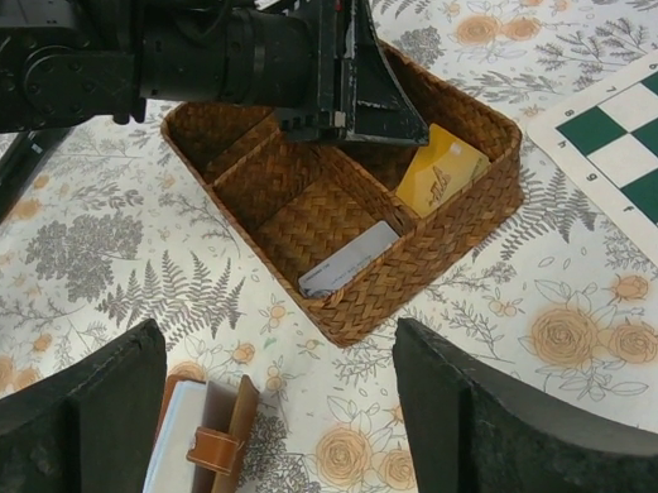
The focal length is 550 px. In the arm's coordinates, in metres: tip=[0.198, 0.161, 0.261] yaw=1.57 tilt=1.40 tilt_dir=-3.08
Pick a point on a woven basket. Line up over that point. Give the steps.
Woven basket: pixel (301, 195)
Where the gripper would land: (422, 471)
Gap right in the picture ≈ -0.077 m
Gap up in the picture ≈ 0.243 m
Picture right, in the arm's axes = (cos(yaw), sin(yaw)) = (cos(1.57), sin(1.57)) = (0.001, 1.000)
Picture up, in the arm's axes = (-sin(yaw), cos(yaw)) = (-1.000, 0.001)
Move = gap right × picture right + gap up × picture up = -0.077 × (0.001, 1.000) + 0.243 × (-1.000, 0.001) = (-0.243, -0.077) m
Target = tip + move = (0.198, 0.161) + (-0.243, -0.077) = (-0.045, 0.084) m
Distance to move = √((-0.243)² + (-0.077)²) = 0.255 m
Lined up before the move (within 0.02 m)? 0.255 ≥ 0.02, so no
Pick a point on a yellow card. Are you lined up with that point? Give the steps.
Yellow card: pixel (448, 163)
Where the gripper would land: (422, 471)
Gap right in the picture ≈ 0.054 m
Gap up in the picture ≈ 0.216 m
Picture right, in the arm's axes = (cos(yaw), sin(yaw)) = (cos(1.57), sin(1.57)) = (0.001, 1.000)
Picture up, in the arm's axes = (-sin(yaw), cos(yaw)) = (-1.000, 0.001)
Move = gap right × picture right + gap up × picture up = 0.054 × (0.001, 1.000) + 0.216 × (-1.000, 0.001) = (-0.216, 0.054) m
Target = tip + move = (0.198, 0.161) + (-0.216, 0.054) = (-0.018, 0.215) m
Distance to move = √((-0.216)² + 0.054²) = 0.223 m
Lined up (within 0.02 m)? 0.223 ≥ 0.02, so no
